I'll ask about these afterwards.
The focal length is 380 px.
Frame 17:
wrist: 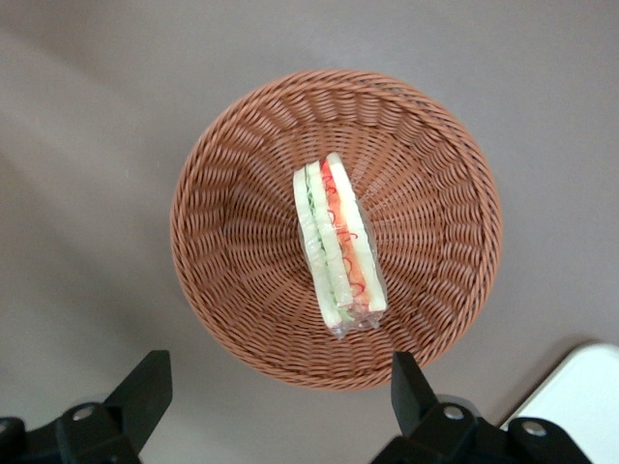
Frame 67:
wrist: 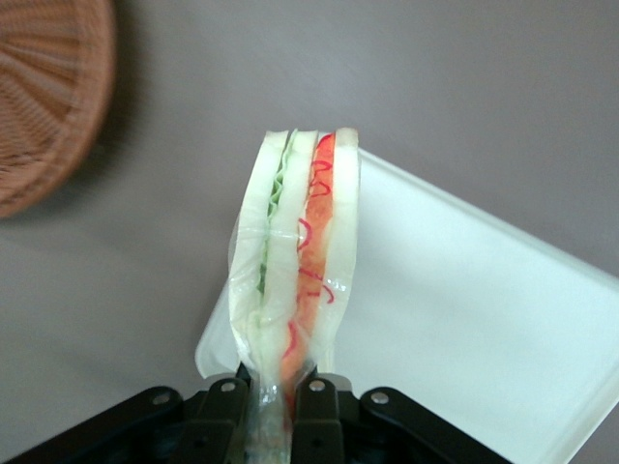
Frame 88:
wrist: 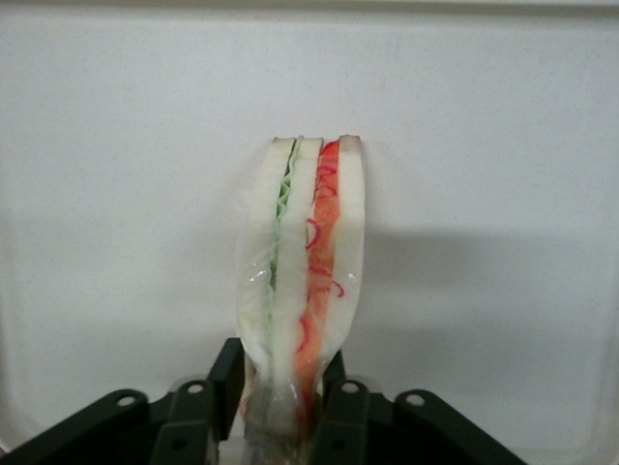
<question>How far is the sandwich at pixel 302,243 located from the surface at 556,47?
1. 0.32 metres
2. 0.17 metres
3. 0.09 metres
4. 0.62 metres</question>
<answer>2. 0.17 metres</answer>
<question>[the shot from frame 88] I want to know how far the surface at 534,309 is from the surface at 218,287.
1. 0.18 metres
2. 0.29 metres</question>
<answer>1. 0.18 metres</answer>
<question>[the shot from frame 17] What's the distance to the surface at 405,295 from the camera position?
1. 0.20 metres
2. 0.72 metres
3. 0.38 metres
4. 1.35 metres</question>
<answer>3. 0.38 metres</answer>
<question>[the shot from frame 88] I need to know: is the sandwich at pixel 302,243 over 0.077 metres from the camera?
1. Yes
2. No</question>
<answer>1. Yes</answer>
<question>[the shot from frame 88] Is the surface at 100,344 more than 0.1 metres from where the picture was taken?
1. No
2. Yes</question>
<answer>2. Yes</answer>
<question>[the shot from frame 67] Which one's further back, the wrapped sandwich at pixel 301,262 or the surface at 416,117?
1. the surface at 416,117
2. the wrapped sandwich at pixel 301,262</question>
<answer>1. the surface at 416,117</answer>
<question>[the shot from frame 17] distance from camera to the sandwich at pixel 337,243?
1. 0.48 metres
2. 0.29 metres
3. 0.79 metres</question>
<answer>2. 0.29 metres</answer>
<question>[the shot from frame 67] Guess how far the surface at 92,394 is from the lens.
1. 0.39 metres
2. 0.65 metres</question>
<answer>1. 0.39 metres</answer>
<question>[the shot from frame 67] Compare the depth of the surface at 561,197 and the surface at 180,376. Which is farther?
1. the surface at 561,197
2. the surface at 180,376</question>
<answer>2. the surface at 180,376</answer>
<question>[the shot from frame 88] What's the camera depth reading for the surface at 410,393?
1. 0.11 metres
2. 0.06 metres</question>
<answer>1. 0.11 metres</answer>
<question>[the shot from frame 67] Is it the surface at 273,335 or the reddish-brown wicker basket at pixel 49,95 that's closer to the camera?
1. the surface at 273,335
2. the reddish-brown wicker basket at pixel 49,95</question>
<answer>1. the surface at 273,335</answer>
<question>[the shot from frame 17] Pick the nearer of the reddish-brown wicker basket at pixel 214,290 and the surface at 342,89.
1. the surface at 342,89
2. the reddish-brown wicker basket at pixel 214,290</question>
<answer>1. the surface at 342,89</answer>
